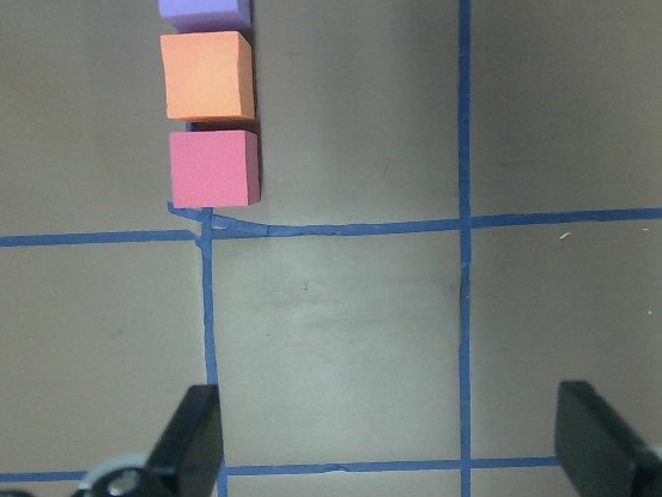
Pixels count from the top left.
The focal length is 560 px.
* **sensor-to-point at column 316, row 204 distance:** 504 millimeters
* **sensor-to-point at column 376, row 260 distance:** 511 millimeters
* **sensor-to-point at column 77, row 163 distance:** 509 millimeters
* **sensor-to-point at column 435, row 163 distance:** 493 millimeters
* **sensor-to-point at column 269, row 83 distance:** 487 millimeters
